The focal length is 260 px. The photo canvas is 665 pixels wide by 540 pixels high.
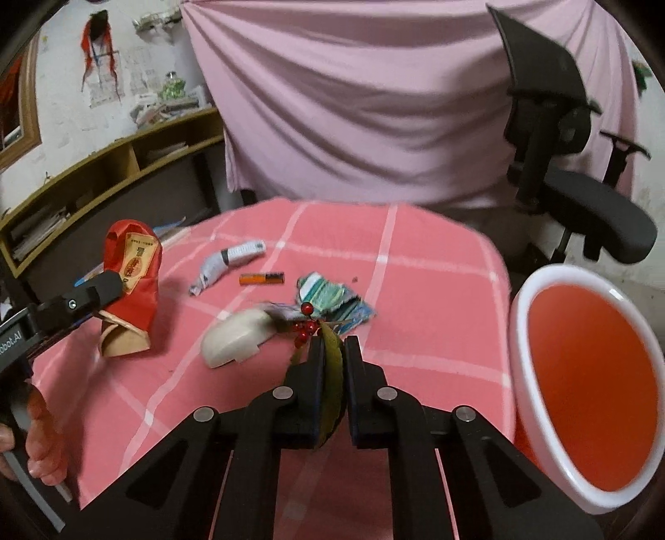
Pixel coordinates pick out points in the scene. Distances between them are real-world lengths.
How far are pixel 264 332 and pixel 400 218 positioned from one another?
0.189 metres

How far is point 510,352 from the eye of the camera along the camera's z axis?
0.145 metres

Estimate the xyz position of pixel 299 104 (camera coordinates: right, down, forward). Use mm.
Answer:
(-112, -643, 792)

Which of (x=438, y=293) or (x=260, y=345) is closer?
(x=260, y=345)

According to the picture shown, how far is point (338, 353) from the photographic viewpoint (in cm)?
10.4

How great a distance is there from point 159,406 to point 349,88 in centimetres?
95.4

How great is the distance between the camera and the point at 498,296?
0.183 m

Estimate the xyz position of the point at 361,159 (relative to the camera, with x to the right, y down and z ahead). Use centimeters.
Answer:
(11.6, -43.4, 86.8)

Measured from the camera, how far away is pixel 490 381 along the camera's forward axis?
126 millimetres

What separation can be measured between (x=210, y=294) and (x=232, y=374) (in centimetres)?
9.3

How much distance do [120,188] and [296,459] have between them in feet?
2.826

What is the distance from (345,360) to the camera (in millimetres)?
99

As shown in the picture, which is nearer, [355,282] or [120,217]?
[355,282]

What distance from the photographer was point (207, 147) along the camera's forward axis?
2.892 feet

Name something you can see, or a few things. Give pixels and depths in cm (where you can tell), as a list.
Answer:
- red bin (590, 386)
- green leaf (333, 370): 9.8 cm

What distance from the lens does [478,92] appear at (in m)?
0.569

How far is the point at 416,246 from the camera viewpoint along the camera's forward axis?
0.236 m

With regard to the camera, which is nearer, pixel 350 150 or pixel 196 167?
pixel 350 150
